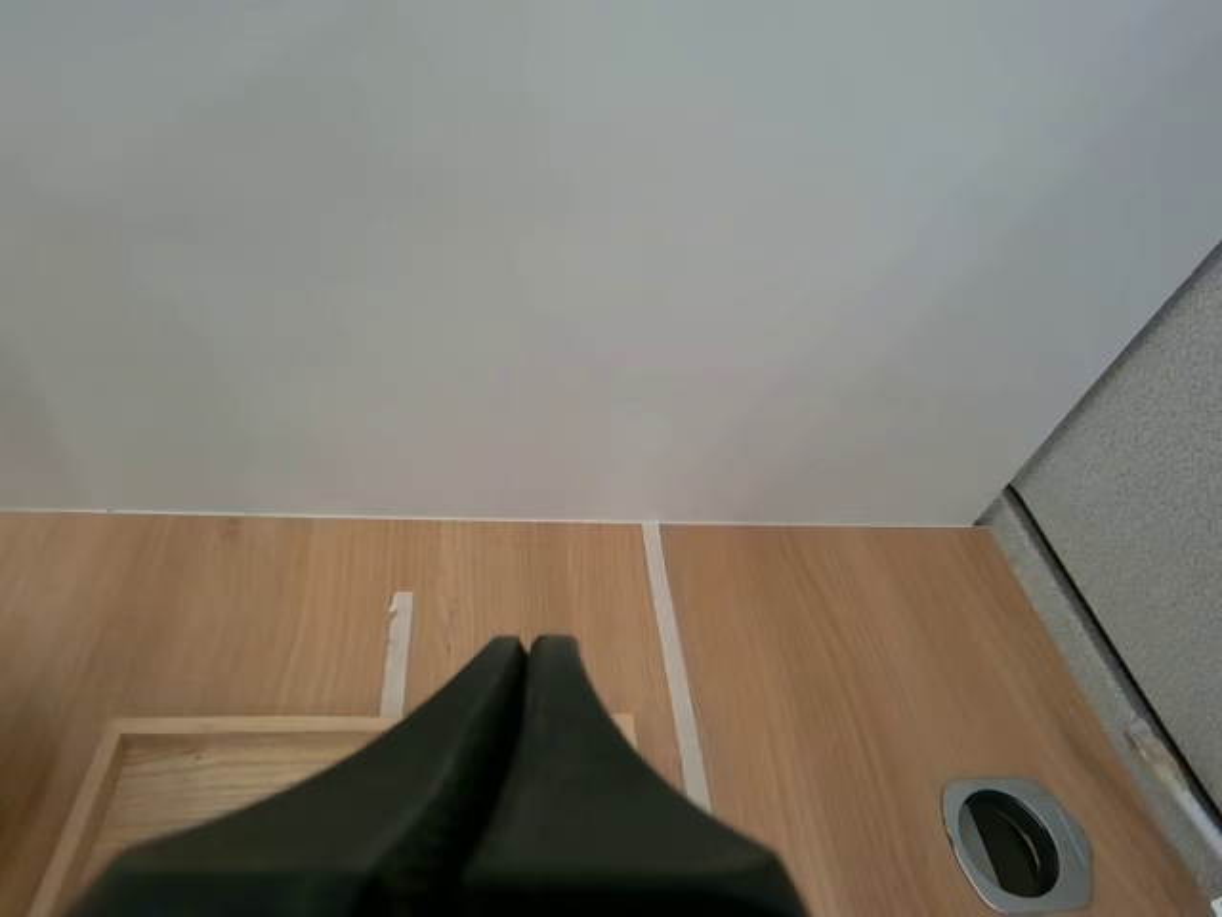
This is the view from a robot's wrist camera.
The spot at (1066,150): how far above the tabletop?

Its height is 28.9 centimetres.

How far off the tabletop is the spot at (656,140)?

Its height is 27.2 centimetres.

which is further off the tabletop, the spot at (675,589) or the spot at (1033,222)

It's the spot at (1033,222).

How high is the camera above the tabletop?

The camera is at 39.6 centimetres.

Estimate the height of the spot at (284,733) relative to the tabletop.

It's 2.3 centimetres up.

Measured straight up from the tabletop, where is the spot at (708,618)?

It's 0.0 centimetres up.

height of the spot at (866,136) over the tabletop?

Its height is 28.5 centimetres.

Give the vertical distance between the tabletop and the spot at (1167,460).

Its height is 14.7 centimetres.

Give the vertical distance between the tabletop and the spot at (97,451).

Its height is 5.8 centimetres.

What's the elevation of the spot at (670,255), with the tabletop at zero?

It's 21.6 centimetres up.

